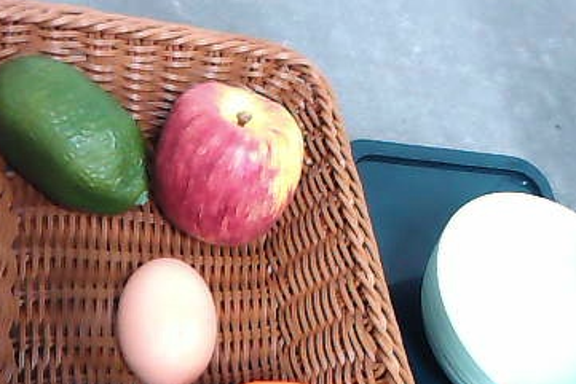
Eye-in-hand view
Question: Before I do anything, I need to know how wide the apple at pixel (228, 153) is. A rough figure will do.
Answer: Side to side, the width of the apple at pixel (228, 153) is about 67 millimetres.

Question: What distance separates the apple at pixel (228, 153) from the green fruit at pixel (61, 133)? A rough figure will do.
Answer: distance from the apple at pixel (228, 153) to the green fruit at pixel (61, 133) is roughly 74 millimetres

